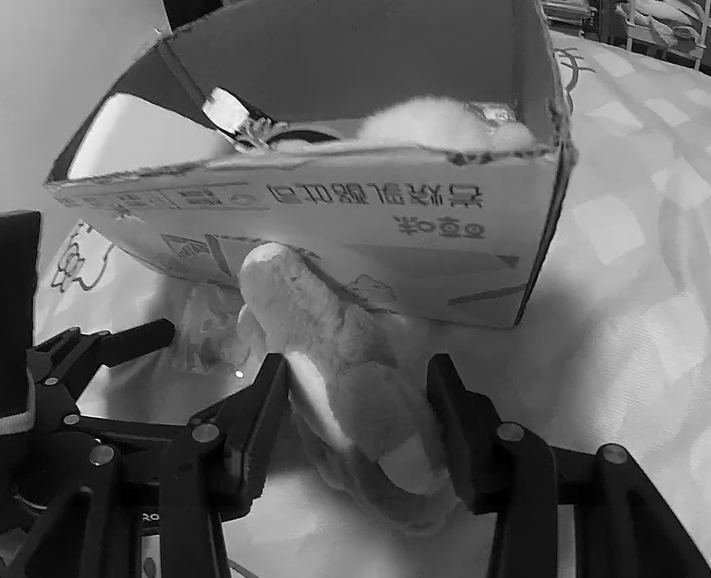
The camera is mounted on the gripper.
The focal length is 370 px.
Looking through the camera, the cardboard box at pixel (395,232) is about 10.1 centimeters away.
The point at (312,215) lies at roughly 10.3 centimeters from the camera.
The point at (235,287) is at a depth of 20.2 centimeters.
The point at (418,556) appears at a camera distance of 12.3 centimeters.
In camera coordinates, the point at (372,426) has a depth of 10.1 centimeters.
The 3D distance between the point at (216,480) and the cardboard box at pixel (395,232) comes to 7.8 centimeters.
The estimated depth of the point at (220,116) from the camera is 18.4 centimeters.
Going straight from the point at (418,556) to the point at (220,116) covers 24.5 centimeters.
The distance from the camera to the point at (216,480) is 6.7 centimeters.
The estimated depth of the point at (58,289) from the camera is 29.9 centimeters.
